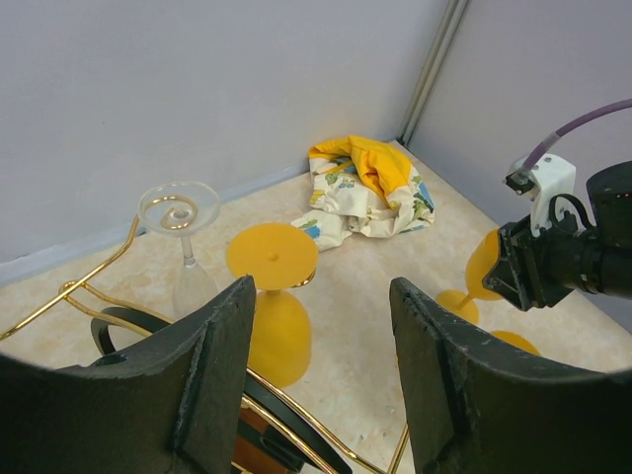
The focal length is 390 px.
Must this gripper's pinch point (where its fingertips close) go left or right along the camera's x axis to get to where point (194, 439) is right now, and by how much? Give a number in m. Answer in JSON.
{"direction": "left", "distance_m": 0.028}

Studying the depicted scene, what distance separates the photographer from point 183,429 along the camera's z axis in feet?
0.248

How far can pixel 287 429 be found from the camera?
213 mm

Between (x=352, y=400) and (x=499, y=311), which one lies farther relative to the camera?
(x=499, y=311)

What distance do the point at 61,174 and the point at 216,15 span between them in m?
0.291

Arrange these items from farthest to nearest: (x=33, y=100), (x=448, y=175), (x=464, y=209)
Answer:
(x=448, y=175) → (x=464, y=209) → (x=33, y=100)

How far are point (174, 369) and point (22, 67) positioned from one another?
48.1 centimetres

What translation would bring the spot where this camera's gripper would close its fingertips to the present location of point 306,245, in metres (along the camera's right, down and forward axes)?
(-0.013, -0.013, 0.177)

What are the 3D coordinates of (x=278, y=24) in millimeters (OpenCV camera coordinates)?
(-60, -306, 550)

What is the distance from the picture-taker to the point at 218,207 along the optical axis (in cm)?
35.2

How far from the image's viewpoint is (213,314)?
4.11 inches

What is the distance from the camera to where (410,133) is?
3.103ft

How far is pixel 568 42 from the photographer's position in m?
0.630

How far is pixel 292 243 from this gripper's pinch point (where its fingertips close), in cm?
18.0

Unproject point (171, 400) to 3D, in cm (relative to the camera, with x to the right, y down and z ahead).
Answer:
(-2.7, 2.9, 6.9)

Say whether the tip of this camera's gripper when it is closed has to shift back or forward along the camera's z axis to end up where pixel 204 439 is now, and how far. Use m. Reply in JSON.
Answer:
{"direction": "back", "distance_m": 0.061}

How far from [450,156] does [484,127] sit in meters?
0.106

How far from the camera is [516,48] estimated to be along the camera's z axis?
0.694 m

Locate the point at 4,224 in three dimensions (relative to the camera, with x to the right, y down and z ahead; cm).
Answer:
(-41.9, -1.7, 50.5)

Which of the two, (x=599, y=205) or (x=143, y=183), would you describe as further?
(x=143, y=183)

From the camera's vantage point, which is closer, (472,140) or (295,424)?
(295,424)

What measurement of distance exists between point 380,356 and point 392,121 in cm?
57.7

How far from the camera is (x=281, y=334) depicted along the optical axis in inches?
13.96

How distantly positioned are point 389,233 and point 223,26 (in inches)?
15.91

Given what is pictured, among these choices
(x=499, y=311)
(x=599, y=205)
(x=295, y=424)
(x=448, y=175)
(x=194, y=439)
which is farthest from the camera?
(x=448, y=175)

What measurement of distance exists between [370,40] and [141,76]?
0.404 m

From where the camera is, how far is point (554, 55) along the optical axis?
65.2cm
